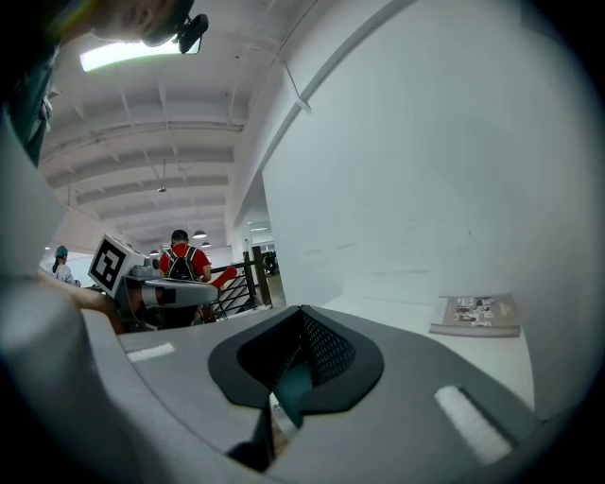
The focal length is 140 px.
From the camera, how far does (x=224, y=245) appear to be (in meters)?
4.927

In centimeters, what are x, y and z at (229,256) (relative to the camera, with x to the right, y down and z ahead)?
(-259.8, 68.7, 465.9)

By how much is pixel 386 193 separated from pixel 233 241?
4.432 m

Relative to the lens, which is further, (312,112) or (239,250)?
(239,250)

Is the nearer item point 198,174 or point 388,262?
point 388,262

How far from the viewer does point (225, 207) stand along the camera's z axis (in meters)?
4.846

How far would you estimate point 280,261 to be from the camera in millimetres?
1468

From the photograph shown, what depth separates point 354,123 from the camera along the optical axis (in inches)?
22.78

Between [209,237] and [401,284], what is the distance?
568.1 cm

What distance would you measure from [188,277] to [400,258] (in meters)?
1.486

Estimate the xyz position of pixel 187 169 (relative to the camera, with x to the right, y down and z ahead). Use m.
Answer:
(-2.913, -1.695, 2.823)

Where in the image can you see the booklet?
(477, 315)

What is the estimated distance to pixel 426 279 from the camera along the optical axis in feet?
1.401

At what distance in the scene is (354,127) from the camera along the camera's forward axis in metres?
0.584

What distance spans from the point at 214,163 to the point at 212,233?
108.20 inches

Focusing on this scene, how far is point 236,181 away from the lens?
9.153 ft

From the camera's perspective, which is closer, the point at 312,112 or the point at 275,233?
the point at 312,112

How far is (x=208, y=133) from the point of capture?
218.9 centimetres

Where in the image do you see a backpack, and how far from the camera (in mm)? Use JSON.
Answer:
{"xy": [181, 260], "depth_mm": 974}
